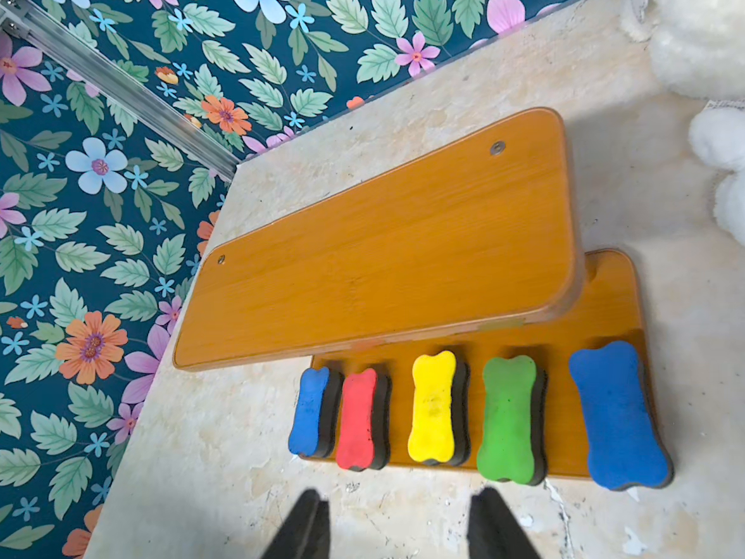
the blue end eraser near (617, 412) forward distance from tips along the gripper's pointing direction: 11.1 centimetres
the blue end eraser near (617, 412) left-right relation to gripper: Right
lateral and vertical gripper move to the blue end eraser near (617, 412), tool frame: Right: 12.4 centimetres, down: 7.9 centimetres
